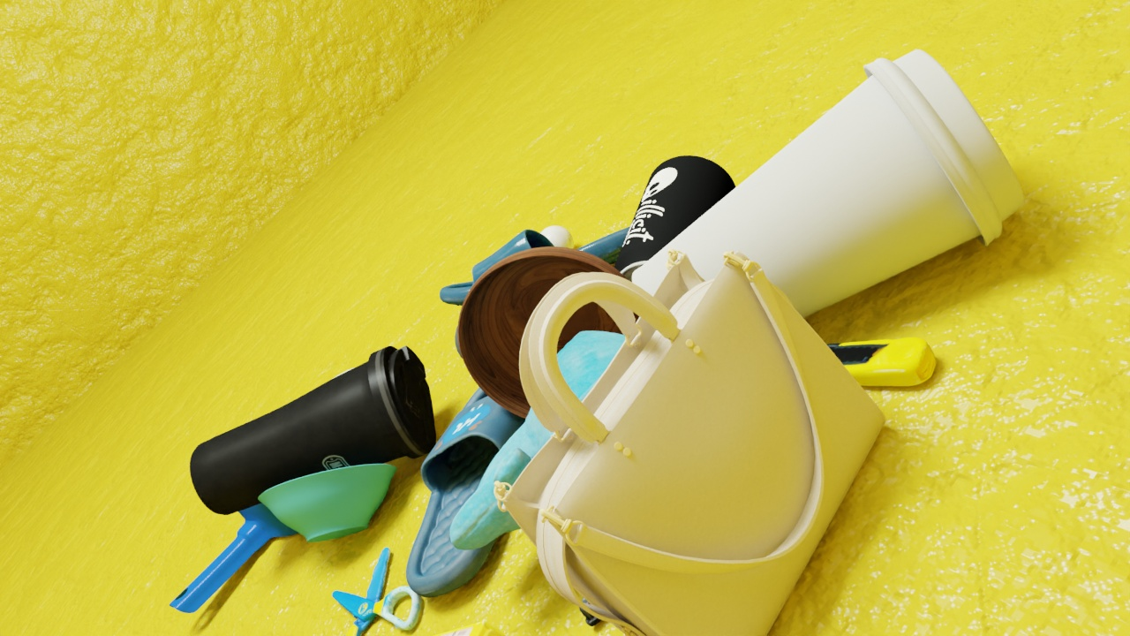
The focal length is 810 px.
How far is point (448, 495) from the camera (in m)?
0.616
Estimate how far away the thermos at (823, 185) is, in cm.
52.5
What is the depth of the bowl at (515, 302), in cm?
62.9
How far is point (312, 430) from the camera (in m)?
0.703
